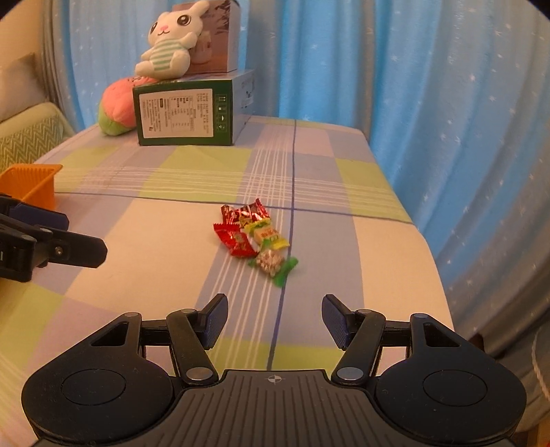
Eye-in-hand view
depth at the spot at (445, 135): 52.8cm
d(the spot at (97, 200), the spot at (354, 307)): 36.9cm
the spot at (188, 234) vs the spot at (343, 159) nearer camera: the spot at (188, 234)
line length the spot at (343, 159) to the spot at (278, 240): 25.7cm
the spot at (97, 200) camera distance: 31.5cm
the spot at (127, 127) depth (from camera): 49.6cm
depth at the spot at (354, 307): 21.7cm
distance camera to the spot at (278, 240): 26.7cm
